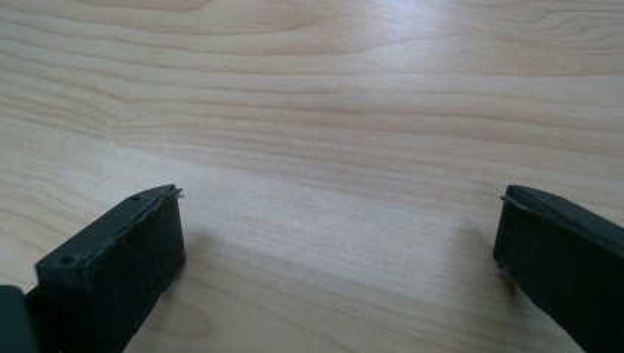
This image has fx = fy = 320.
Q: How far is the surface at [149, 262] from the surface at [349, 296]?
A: 5.4 cm
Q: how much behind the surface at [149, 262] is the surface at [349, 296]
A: 2.2 cm
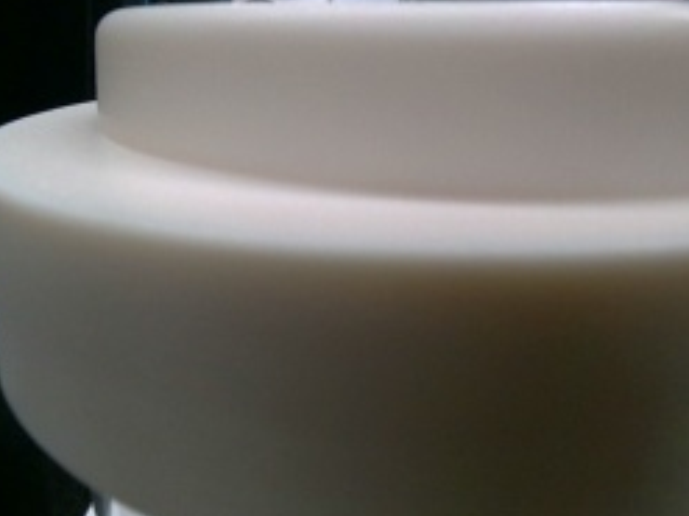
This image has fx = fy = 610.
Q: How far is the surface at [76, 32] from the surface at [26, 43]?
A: 10.0 cm
